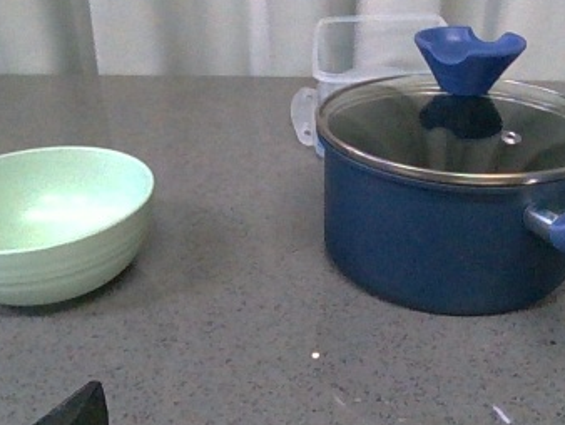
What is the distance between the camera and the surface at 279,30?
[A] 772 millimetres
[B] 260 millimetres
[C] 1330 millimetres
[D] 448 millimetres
[A] 772 millimetres
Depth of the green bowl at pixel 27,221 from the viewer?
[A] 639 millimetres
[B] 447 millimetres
[B] 447 millimetres
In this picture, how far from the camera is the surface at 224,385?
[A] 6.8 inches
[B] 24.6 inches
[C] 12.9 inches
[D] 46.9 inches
[C] 12.9 inches
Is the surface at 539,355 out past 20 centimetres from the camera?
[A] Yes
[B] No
[A] Yes
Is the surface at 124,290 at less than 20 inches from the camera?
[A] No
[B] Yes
[B] Yes
